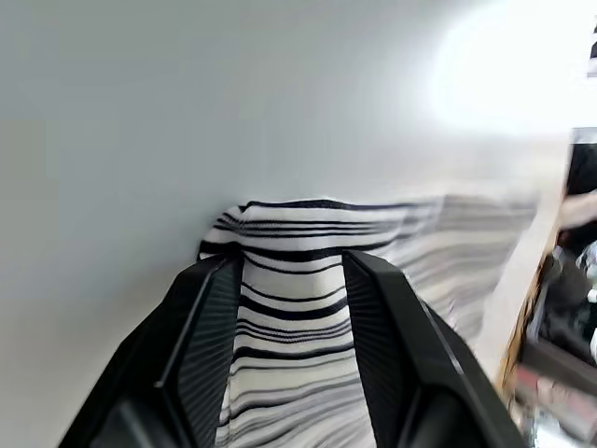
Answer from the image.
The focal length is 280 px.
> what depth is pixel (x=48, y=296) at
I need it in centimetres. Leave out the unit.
8.1
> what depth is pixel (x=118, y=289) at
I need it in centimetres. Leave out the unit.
8.9
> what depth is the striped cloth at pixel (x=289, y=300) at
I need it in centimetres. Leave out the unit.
11.0
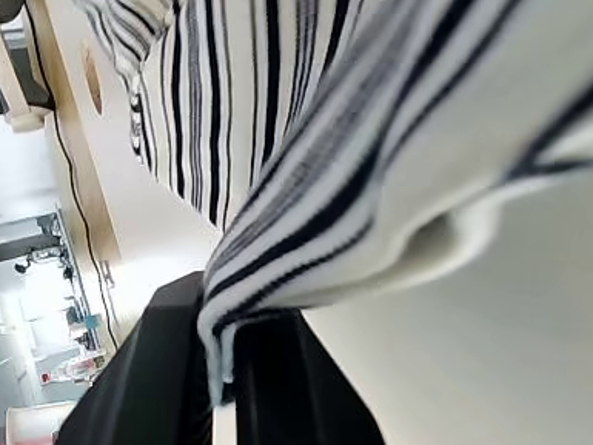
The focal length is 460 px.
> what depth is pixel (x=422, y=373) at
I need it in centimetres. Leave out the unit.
9.2
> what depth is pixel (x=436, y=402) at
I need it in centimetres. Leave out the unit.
9.1
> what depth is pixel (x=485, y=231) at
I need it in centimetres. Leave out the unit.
7.3
